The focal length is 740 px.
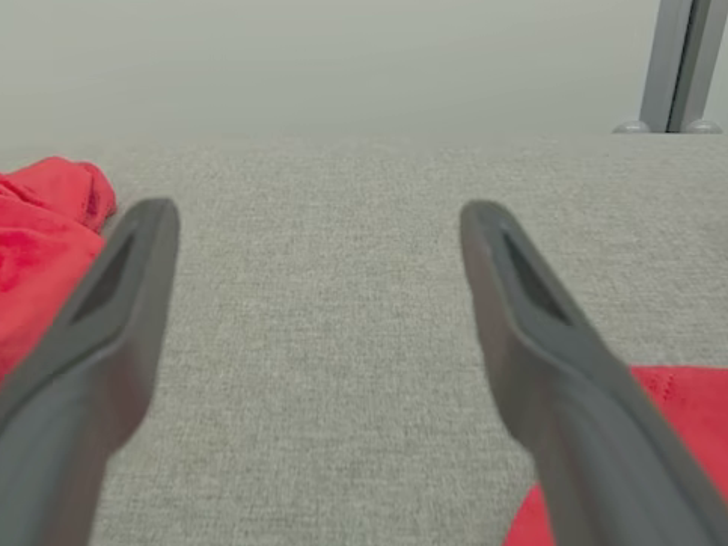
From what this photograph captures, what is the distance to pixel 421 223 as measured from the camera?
1.154 ft

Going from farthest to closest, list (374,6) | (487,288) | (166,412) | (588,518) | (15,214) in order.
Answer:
1. (374,6)
2. (15,214)
3. (166,412)
4. (487,288)
5. (588,518)

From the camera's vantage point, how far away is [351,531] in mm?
223

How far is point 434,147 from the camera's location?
0.43m

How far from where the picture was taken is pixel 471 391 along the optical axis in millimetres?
264

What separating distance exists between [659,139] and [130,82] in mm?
533

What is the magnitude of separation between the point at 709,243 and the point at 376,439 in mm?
184

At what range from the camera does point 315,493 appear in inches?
9.20

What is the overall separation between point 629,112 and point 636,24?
89 mm

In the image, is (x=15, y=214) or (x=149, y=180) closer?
(x=15, y=214)

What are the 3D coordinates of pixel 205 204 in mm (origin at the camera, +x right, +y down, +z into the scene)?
(-81, -35, 374)

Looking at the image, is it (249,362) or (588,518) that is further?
(249,362)

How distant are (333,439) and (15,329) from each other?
4.10 inches

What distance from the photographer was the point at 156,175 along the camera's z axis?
1.335 feet

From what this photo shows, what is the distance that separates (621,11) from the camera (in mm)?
672

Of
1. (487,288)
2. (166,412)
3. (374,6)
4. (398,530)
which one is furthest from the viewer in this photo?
(374,6)

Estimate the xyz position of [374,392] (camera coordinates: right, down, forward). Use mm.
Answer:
(4, 41, 264)

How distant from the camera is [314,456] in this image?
0.801 ft

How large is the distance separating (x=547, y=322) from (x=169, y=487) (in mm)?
182

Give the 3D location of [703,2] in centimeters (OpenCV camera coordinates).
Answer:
(32.0, -25.4, 67.2)

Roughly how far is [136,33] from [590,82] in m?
0.45

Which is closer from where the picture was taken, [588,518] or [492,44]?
[588,518]

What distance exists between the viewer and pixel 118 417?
0.08 meters
